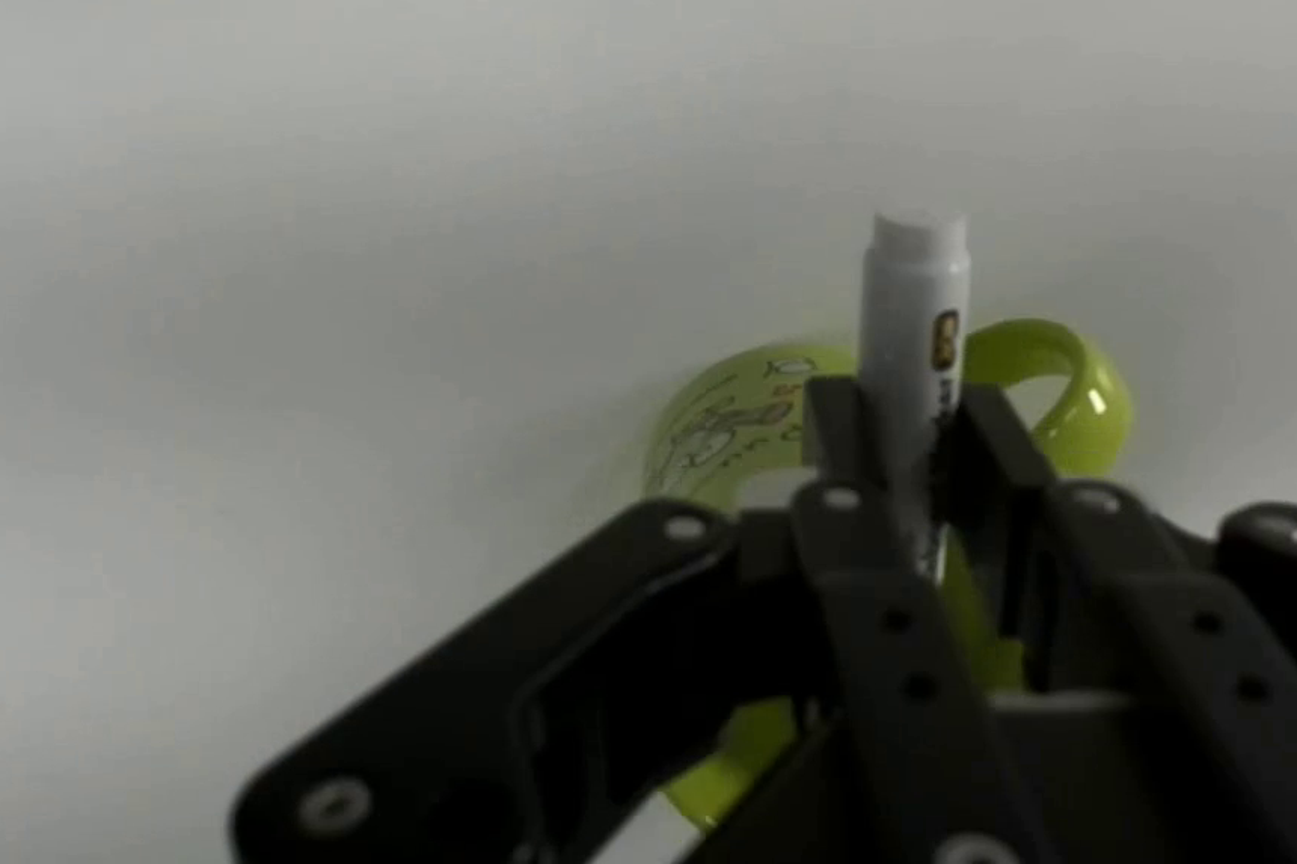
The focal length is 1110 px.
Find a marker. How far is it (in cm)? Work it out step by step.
Position in the image: (917, 255)
Endpoints: (863, 391), (958, 399)
Size in pixels = √((958 - 863)² + (399 - 391)²) = 95 px
Physical size ≈ 1.4 cm
Depth = focal length · physical size / size in pixels = 1110 · 1.4 / 95 = 16.4 cm
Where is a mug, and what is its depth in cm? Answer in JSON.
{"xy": [729, 424], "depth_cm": 25.6}
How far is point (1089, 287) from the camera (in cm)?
29.1
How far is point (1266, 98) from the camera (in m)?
0.280
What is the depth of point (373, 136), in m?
0.272
